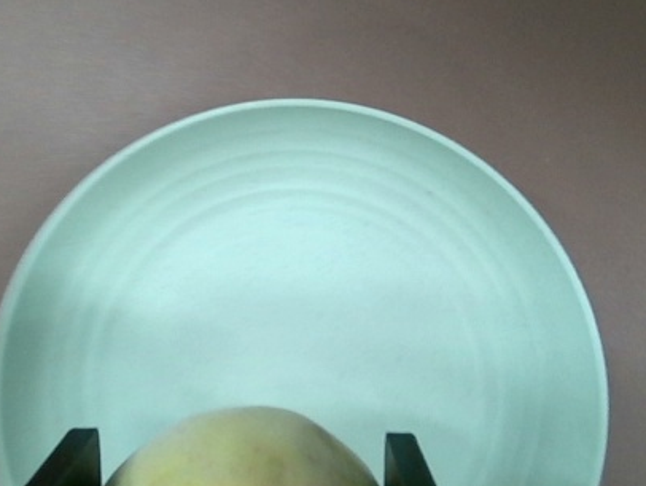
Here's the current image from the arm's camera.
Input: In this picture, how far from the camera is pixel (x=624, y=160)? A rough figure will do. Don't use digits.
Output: Twenty-six centimetres.
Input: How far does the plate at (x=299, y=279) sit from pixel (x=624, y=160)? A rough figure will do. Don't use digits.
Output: Fourteen centimetres.
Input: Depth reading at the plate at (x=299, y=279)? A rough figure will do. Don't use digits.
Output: Twenty-five centimetres.
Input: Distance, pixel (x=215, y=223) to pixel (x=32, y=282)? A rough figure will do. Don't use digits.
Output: Seven centimetres.
